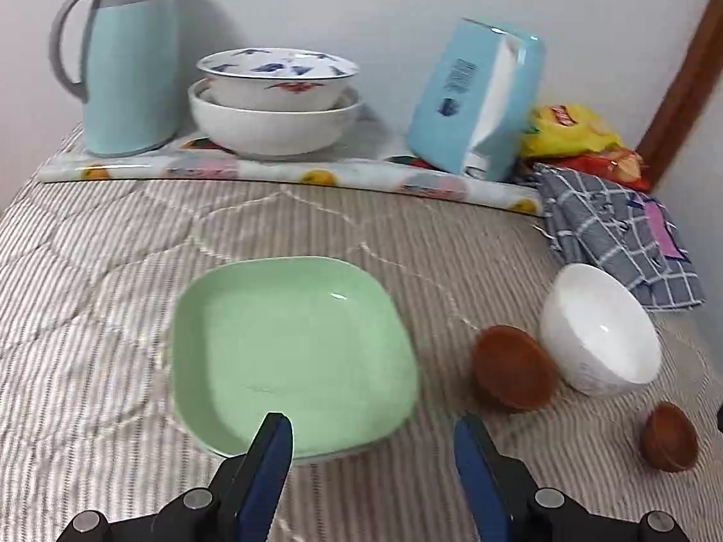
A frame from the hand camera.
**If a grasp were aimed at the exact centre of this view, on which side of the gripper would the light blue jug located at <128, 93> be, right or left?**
Left

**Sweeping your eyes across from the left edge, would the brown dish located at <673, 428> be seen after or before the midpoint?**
After

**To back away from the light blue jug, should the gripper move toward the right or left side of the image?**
Right

